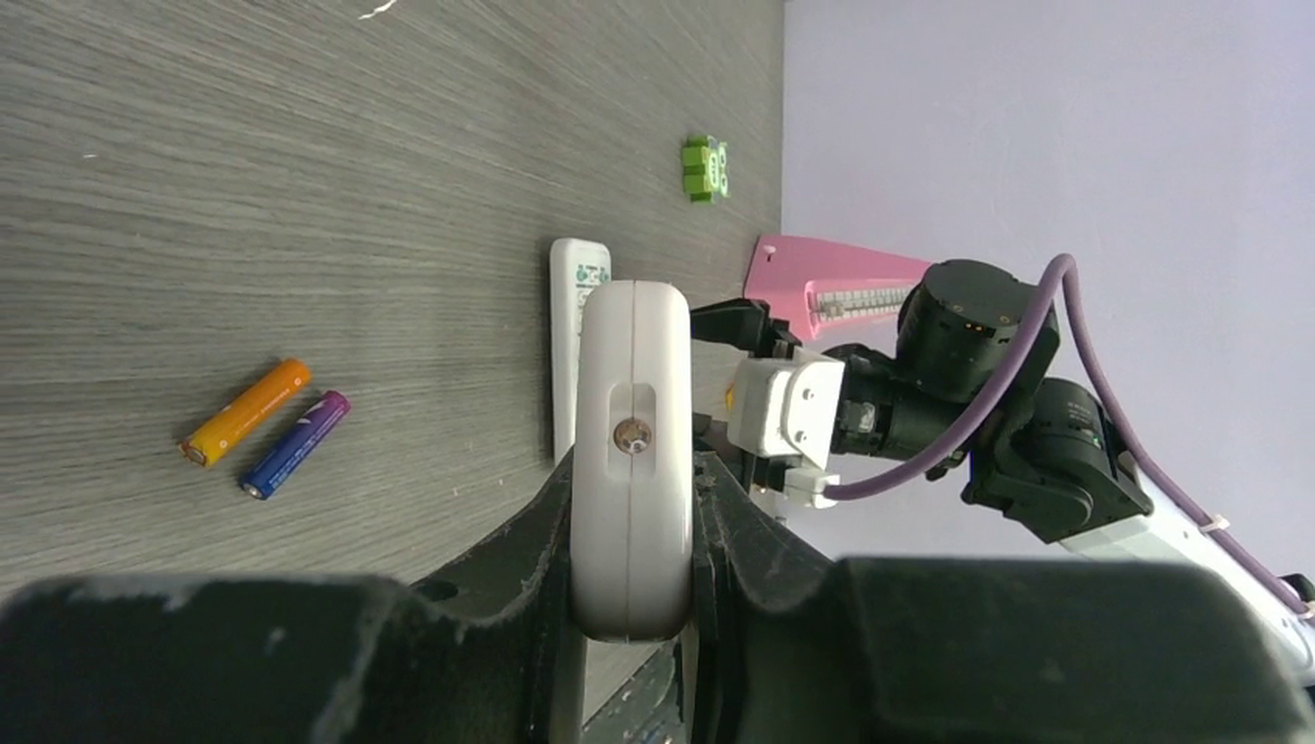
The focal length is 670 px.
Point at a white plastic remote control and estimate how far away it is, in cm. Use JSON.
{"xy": [577, 256], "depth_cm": 36.3}
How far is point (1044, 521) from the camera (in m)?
0.359
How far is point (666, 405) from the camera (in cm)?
10.0
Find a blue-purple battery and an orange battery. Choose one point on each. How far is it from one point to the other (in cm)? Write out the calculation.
Blue-purple battery: pixel (321, 417), depth: about 23.0 cm
Orange battery: pixel (225, 430), depth: about 19.9 cm
Gap in the image plane: about 1.4 cm
Depth gap = 23.0 - 19.9 = 3.1 cm
Distance = sqrt(gap in the image plane^2 + depth gap^2) = sqrt(1.4^2 + 3.1^2) = 3.4 cm
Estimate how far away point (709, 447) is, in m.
0.397
